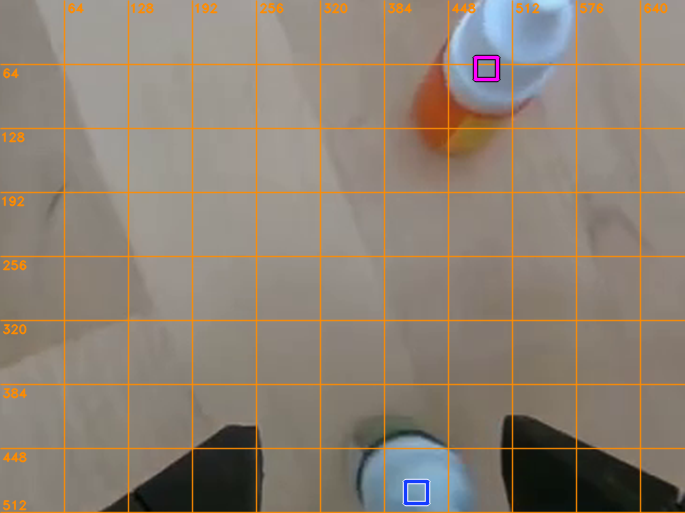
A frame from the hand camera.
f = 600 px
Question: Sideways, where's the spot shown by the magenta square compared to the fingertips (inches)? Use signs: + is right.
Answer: 0.6

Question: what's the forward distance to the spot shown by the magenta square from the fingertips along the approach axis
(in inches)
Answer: 0.5

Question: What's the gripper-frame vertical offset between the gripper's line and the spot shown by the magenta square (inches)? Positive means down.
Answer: -2.4

